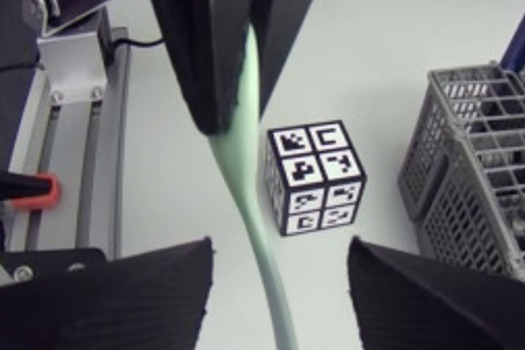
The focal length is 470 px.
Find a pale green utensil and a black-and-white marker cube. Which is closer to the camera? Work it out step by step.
Pale green utensil: pixel (233, 143), depth ≈ 9.6 cm
Black-and-white marker cube: pixel (316, 179), depth ≈ 32.7 cm
Comparison: 9.6 < 32.7
Closer to the camera: pale green utensil
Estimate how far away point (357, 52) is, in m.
0.538
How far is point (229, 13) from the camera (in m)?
0.088
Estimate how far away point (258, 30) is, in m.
0.095
